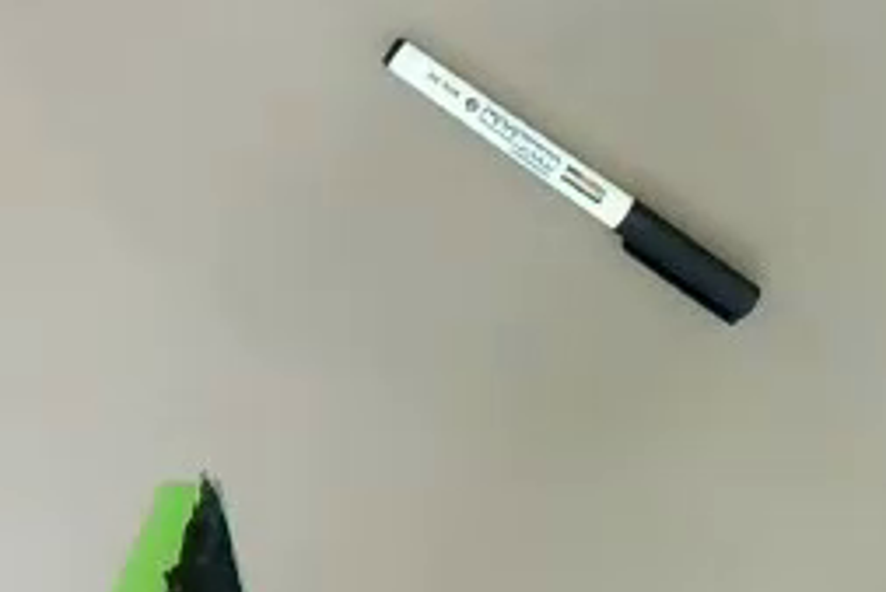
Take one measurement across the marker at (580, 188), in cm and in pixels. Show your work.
Actual size ≈ 13.8 cm
Endpoints: (390, 53), (752, 311)
Apparent size = √((752 - 390)² + (311 - 53)²) = 445 px
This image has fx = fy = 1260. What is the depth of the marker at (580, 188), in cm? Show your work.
Distance from the camera = focal length · actual size / apparent size = 1260 · 13.8 / 445 = 39.1 cm
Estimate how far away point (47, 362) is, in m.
0.431
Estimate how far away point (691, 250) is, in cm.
38.8
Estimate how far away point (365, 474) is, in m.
0.432
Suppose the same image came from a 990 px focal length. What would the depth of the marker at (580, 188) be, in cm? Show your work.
Distance from the camera = focal length · actual size / apparent size = 990 · 13.8 / 445 = 30.7 cm
